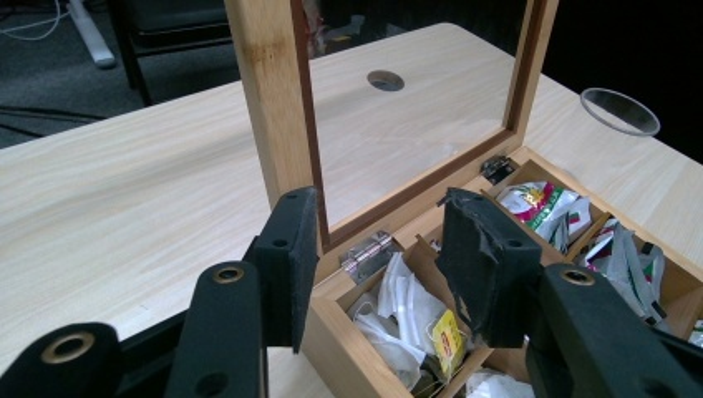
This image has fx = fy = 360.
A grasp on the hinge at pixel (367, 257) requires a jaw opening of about 19 mm.
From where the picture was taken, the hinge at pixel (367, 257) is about 206 mm away.
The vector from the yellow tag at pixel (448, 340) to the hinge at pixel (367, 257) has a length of 63 mm.
